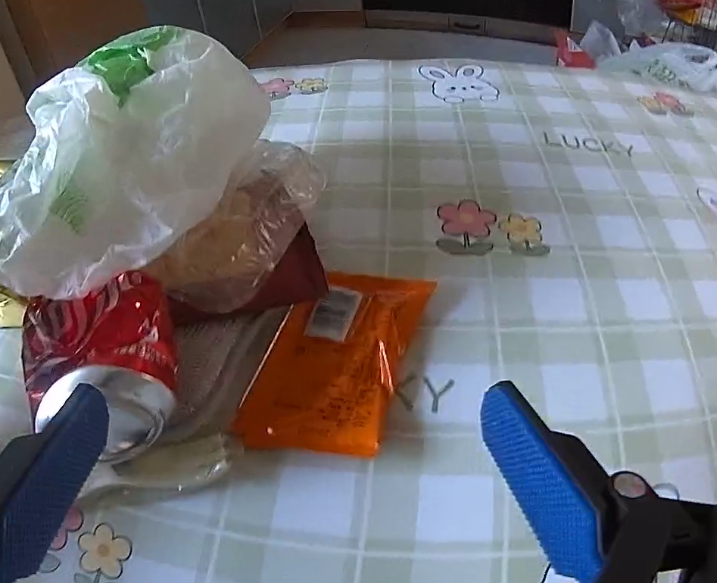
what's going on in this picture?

two blue gripper fingers are in front of a pile of trash, including a crushed red can, a crumpled plastic bag and an orange packet, on a green and white checked tablecloth.

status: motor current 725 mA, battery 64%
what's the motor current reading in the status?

the motor current is 725 mA.

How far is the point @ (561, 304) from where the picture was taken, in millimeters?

265 mm

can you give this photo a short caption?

crushed can and wrappers on a checked tablecloth

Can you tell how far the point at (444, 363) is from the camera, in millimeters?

246 mm

